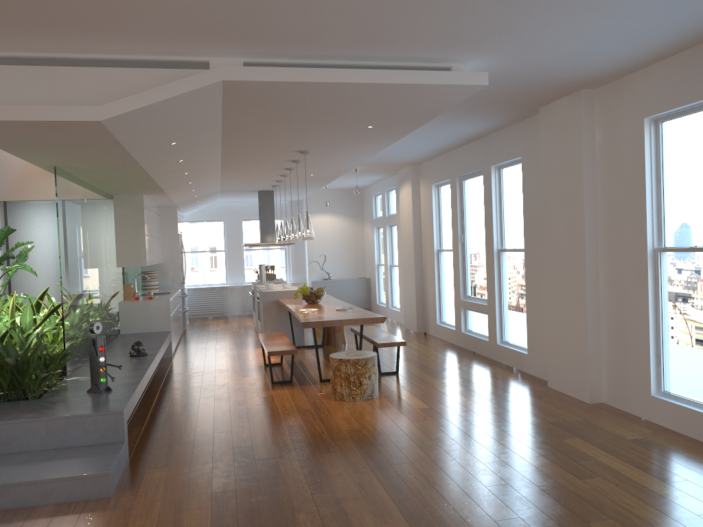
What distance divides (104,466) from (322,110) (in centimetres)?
297

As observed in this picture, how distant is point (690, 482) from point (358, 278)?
992 cm

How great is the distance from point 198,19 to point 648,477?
12.1 feet

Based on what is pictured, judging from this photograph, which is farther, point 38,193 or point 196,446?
point 38,193

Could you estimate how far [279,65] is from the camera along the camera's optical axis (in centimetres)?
407

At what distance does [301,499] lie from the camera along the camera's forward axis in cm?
350

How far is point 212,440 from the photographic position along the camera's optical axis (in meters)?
4.66

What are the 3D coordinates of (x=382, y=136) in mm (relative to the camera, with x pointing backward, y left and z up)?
(-6034, -310, 1262)

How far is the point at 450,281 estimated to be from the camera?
351 inches

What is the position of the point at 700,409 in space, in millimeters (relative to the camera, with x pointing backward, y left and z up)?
(-4270, -2448, -1023)

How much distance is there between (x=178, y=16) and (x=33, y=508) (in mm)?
2904

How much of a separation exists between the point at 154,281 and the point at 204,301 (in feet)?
11.5

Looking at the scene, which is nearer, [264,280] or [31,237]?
[31,237]

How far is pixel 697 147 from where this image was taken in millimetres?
4281

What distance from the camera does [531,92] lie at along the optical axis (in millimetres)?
5249

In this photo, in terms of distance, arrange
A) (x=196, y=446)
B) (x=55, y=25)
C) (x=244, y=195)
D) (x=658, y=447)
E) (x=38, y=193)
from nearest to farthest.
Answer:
(x=55, y=25) < (x=658, y=447) < (x=196, y=446) < (x=38, y=193) < (x=244, y=195)

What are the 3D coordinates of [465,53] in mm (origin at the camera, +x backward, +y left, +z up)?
(-4081, -762, 1406)

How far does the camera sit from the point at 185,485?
12.4 feet

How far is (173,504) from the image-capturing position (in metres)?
3.51

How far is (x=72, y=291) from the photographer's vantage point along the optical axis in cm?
580

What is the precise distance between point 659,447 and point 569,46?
276cm

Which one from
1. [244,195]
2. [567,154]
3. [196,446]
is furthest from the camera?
[244,195]

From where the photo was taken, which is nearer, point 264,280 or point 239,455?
point 239,455
